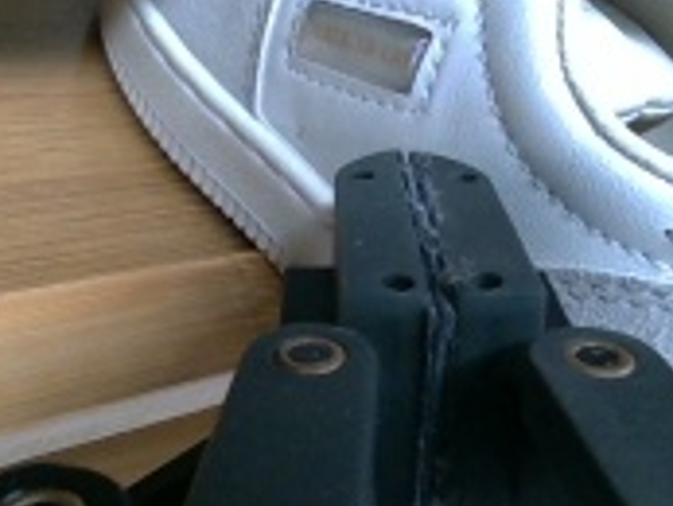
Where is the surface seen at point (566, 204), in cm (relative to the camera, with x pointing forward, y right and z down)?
(10.3, 2.8, -0.6)

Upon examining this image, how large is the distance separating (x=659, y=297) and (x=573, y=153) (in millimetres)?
20

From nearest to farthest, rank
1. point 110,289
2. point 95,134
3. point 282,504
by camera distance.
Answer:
point 282,504 < point 110,289 < point 95,134

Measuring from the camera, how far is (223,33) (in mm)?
132

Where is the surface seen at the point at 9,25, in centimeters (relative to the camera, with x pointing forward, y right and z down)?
(15.8, -6.2, -4.4)

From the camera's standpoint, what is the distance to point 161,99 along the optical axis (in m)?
0.14

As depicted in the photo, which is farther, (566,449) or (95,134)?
(95,134)

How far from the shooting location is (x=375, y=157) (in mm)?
107

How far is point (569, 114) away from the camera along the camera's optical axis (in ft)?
0.33

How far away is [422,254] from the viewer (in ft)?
0.28

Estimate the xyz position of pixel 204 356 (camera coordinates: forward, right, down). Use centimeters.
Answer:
(12.1, -1.9, 1.4)

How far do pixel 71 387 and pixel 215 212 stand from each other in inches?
1.64

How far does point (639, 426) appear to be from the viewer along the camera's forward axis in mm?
64

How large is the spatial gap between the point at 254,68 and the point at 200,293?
35mm

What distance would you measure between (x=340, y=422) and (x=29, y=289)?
0.07m

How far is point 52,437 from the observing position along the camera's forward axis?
0.11 m

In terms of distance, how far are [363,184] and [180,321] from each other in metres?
0.04

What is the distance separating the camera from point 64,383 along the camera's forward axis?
0.372ft

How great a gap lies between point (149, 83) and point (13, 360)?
54 mm

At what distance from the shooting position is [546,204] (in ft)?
0.34

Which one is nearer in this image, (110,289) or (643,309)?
(643,309)

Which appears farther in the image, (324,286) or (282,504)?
(324,286)

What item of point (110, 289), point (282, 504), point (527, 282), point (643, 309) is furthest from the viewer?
point (110, 289)
